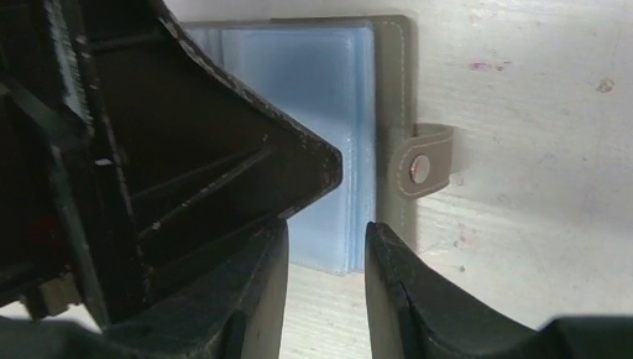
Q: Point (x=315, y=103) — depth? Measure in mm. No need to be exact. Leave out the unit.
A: 207
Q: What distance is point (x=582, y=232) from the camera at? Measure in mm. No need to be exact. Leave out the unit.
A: 199
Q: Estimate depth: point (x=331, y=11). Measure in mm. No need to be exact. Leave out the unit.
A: 211
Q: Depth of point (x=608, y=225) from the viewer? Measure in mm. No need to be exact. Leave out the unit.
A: 195
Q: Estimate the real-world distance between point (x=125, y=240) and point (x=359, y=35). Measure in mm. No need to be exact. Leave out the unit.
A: 117
